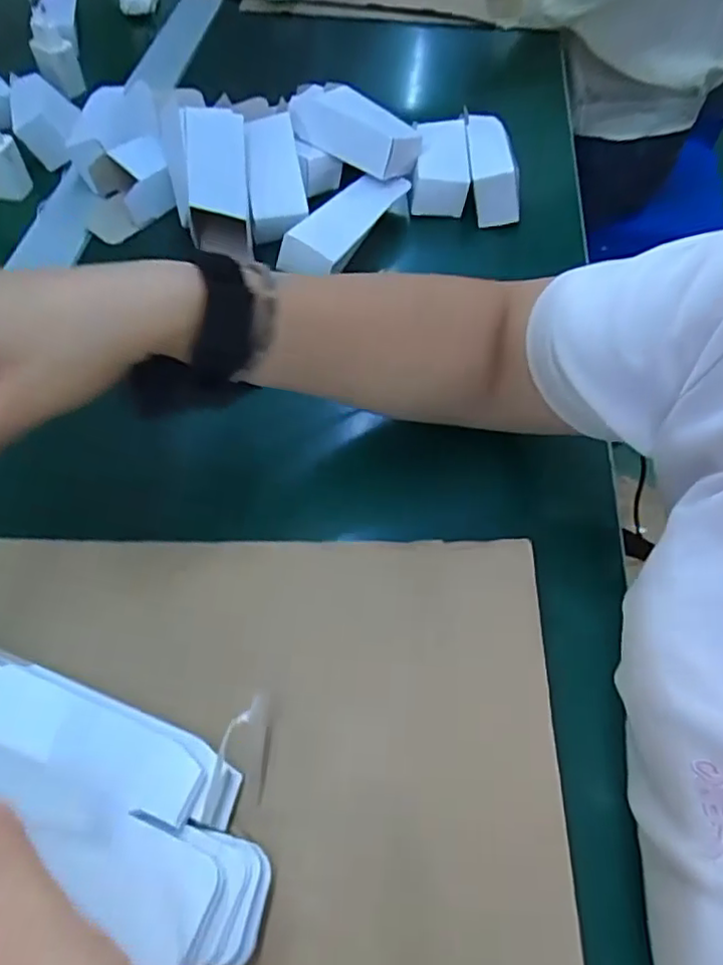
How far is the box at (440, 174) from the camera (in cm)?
53.7
